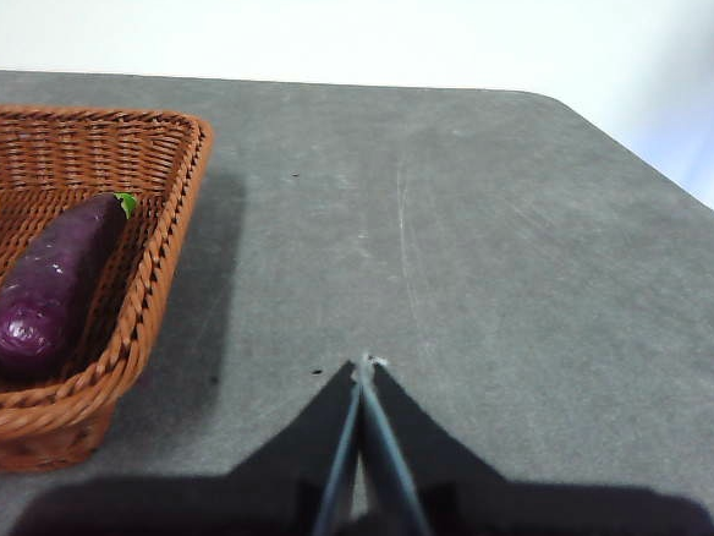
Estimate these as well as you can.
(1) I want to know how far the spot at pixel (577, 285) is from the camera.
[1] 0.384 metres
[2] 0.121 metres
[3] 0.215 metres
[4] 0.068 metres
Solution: 1
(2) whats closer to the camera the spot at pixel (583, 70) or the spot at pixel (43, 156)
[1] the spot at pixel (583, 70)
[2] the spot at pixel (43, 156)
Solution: 2
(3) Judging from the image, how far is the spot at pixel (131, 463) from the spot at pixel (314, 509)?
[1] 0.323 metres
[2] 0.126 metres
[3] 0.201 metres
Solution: 3
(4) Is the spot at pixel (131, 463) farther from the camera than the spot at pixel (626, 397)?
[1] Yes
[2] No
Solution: 2
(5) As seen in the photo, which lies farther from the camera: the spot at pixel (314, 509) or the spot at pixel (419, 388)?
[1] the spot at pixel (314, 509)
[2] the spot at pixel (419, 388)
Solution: 2
